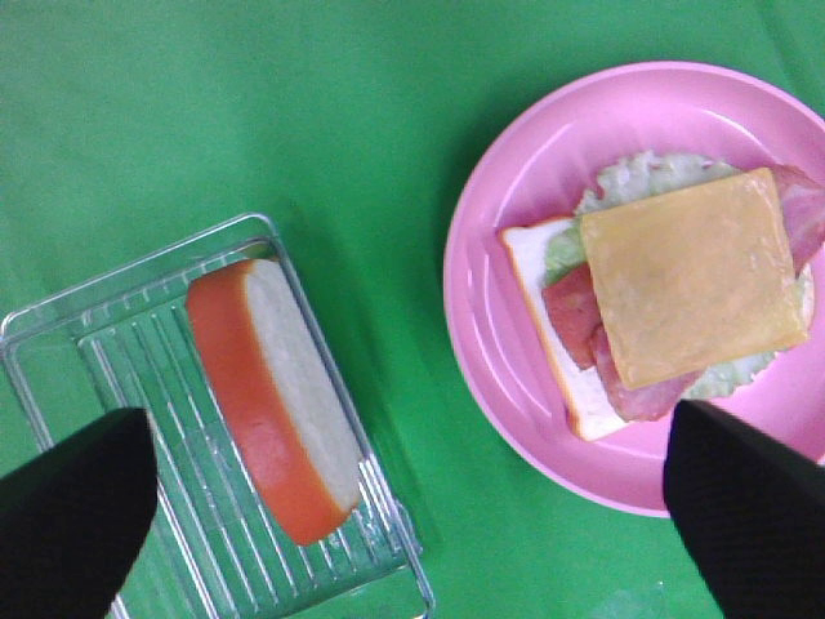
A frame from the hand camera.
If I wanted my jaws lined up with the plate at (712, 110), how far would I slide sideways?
right: 14.8 cm
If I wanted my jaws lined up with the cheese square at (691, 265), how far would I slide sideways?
right: 13.1 cm
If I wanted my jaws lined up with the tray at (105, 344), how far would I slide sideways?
left: 15.3 cm
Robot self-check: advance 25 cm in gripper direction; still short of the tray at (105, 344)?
no
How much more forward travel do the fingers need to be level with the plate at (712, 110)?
around 21.3 cm
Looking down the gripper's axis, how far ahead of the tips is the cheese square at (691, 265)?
around 17.3 cm
